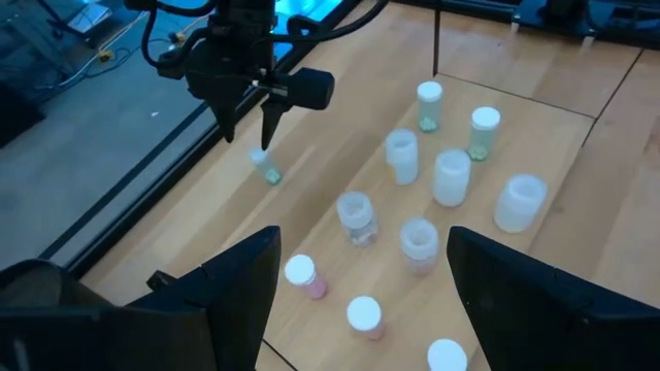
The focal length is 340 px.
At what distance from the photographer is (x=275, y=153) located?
0.51 m

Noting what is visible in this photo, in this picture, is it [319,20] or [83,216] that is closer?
[319,20]

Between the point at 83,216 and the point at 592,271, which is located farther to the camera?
the point at 83,216

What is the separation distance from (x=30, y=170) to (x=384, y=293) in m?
2.60

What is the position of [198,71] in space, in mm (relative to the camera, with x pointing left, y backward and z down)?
(126, -311, -109)

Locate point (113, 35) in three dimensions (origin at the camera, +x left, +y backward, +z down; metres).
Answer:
(1.818, -2.738, -1.269)

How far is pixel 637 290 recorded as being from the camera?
1.047 ft

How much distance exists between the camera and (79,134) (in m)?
2.15

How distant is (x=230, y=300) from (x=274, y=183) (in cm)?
41.5

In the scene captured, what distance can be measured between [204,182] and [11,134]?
2.70 meters

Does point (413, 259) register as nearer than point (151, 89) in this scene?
Yes

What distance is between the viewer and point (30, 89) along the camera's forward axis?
2419mm

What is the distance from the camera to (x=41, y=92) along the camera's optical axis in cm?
243.6

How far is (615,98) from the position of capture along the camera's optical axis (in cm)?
44.1

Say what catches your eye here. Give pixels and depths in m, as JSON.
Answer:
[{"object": "small green-tinted medicine bottle", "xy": [266, 168], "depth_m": 0.458}]

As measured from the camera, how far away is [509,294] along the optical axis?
0.07m

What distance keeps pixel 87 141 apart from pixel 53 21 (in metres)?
1.41

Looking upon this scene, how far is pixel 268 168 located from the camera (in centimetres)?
46.1
